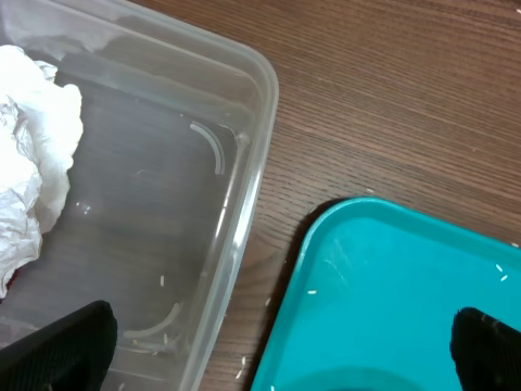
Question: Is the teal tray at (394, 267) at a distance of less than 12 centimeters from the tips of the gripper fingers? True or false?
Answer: False

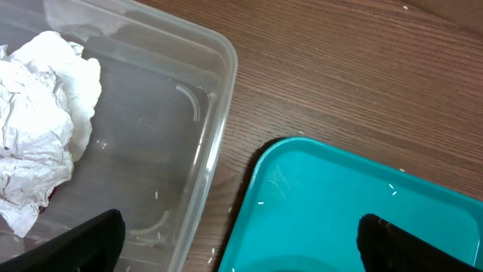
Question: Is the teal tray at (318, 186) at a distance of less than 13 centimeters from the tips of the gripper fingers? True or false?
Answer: False

